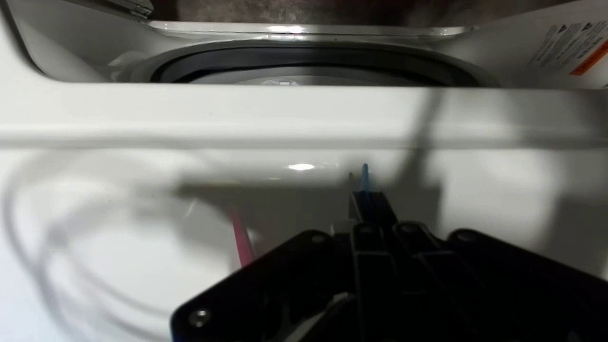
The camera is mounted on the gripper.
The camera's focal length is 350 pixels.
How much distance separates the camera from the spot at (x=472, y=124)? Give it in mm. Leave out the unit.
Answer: 229
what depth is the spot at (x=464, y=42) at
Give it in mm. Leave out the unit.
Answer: 585
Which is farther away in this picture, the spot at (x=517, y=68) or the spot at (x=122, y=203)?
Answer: spot at (x=517, y=68)
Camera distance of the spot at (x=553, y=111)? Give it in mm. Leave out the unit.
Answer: 235
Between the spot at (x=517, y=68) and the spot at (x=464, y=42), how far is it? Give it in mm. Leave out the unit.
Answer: 204
